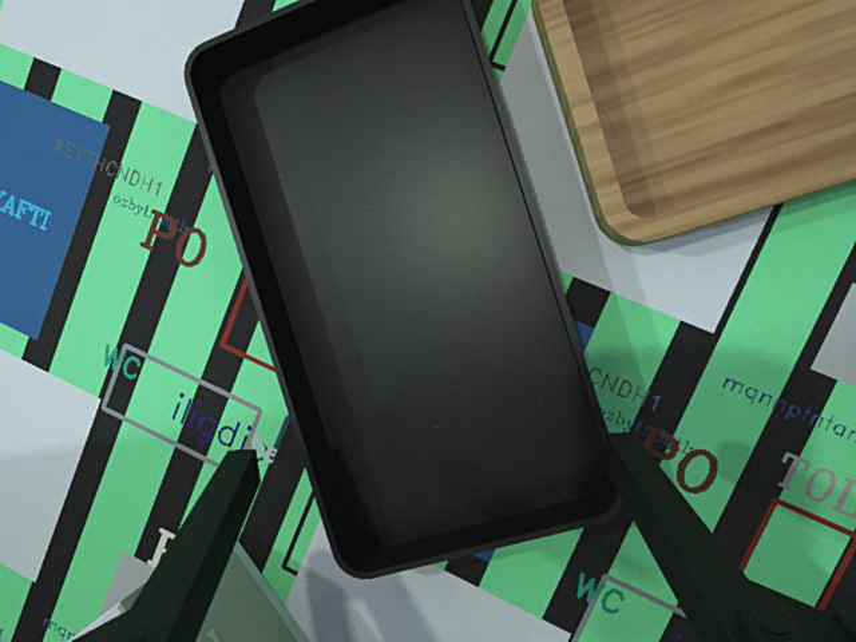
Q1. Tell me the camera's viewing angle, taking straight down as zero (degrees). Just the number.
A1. 10

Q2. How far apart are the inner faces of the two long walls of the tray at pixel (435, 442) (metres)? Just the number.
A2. 0.079

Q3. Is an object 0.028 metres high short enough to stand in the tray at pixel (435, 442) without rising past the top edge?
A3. No.

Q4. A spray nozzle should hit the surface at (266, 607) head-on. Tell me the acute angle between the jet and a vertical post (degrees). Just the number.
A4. 90

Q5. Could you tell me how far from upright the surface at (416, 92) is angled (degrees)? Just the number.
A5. 90

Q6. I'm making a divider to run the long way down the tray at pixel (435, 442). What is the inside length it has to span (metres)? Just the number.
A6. 0.155

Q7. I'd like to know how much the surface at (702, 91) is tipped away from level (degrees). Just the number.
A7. 0

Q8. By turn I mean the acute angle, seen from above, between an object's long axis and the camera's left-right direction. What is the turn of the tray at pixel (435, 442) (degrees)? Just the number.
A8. 72

